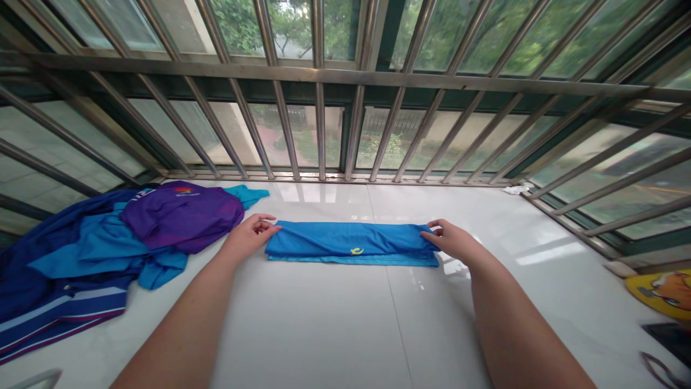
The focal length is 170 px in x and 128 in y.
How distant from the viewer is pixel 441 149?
554mm

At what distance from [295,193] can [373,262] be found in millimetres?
502

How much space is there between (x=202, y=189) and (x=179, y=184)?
63 mm

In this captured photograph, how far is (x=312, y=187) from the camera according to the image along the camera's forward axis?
73.2cm

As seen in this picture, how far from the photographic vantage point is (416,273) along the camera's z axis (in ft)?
1.30

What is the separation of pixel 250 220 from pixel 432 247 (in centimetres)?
45.1

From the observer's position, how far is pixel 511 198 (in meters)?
0.67

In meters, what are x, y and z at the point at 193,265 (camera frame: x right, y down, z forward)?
(-0.348, 0.238, 0.395)

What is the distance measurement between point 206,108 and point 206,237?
0.44 metres

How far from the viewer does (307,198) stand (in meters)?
0.81

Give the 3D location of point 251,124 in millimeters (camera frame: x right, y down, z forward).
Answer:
(-254, -243, 474)

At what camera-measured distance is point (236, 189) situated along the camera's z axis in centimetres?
58.4

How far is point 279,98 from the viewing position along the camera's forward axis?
41.5 centimetres

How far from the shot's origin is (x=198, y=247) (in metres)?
0.42

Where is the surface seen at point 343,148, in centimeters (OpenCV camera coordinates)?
(1.3, -20.5, 64.6)

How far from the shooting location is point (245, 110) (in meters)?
0.44
